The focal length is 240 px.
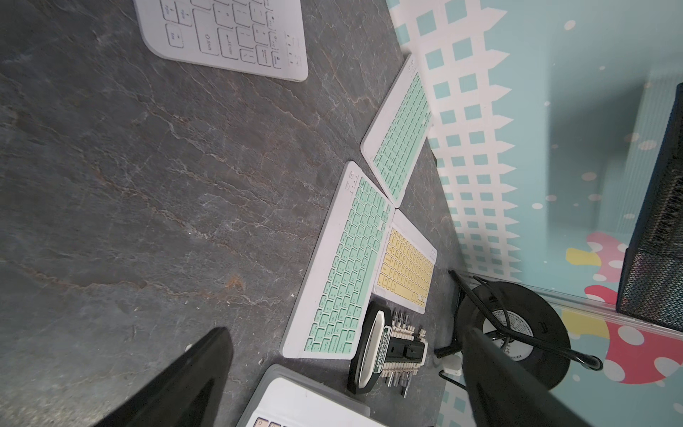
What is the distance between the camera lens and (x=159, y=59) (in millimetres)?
175

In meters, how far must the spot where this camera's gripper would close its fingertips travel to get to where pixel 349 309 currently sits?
0.28

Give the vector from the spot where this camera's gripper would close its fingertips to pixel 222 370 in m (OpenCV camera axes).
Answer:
(-0.051, 0.014, 0.005)

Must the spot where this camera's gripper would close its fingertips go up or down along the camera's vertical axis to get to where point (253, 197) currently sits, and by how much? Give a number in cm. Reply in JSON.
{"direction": "up", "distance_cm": 6.0}

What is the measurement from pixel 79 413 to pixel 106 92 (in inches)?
7.71

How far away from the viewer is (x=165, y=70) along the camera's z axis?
17.9 cm

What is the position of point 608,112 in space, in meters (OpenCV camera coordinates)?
(0.439, -0.147, 0.396)

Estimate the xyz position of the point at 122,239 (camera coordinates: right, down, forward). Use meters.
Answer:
(-0.154, 0.021, 0.166)

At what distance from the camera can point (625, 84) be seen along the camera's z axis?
1.192 feet

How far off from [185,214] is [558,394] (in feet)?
3.18

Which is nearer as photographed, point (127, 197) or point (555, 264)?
point (127, 197)

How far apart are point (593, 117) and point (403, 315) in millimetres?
474

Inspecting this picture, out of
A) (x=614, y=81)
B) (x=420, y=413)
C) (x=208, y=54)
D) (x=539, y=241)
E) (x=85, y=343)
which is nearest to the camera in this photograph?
(x=85, y=343)

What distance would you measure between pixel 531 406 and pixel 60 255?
0.781 feet

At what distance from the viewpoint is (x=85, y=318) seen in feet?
0.51

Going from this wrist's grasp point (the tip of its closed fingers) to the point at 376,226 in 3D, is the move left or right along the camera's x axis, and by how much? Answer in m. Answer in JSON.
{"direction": "right", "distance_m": 0.053}

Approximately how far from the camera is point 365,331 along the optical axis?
38.0cm

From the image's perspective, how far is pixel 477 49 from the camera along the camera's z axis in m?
0.42

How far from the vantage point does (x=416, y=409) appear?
57.8 centimetres

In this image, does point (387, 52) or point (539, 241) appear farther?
point (539, 241)

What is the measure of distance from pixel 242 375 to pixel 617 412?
0.91 meters

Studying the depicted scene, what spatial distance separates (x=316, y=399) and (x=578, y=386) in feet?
2.57

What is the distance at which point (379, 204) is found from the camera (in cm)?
40.0

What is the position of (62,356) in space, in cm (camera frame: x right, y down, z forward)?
(-17.5, 8.7, 14.8)

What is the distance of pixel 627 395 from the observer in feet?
1.96

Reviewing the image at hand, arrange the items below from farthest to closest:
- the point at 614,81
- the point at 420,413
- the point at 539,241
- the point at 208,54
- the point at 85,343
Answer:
the point at 539,241, the point at 420,413, the point at 614,81, the point at 208,54, the point at 85,343

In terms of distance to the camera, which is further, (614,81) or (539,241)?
(539,241)
